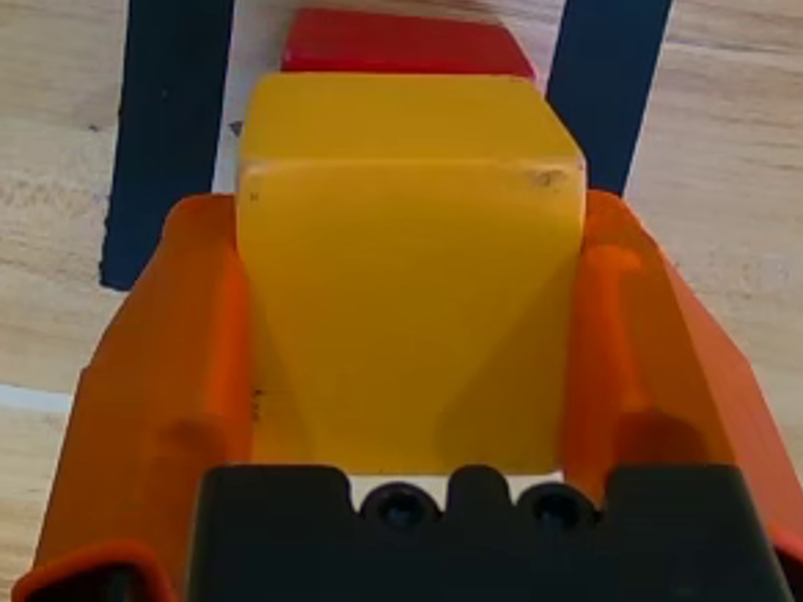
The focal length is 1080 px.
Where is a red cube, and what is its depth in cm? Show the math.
Location: (408, 48)
Edge pixels: (286, 38), (527, 57)
Size in the image = sqrt((527 - 286)**2 + (57 - 38)**2) = 242 px
Actual size ~ 4.2 cm
Distance from the camera = focal length * actual size / size in the image = 1080 * 4.2 / 242 = 18.7 cm
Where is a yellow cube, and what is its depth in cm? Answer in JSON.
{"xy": [408, 273], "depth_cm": 13.0}
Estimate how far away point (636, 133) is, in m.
0.213
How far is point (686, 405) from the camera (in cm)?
10.3
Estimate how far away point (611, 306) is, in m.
0.118
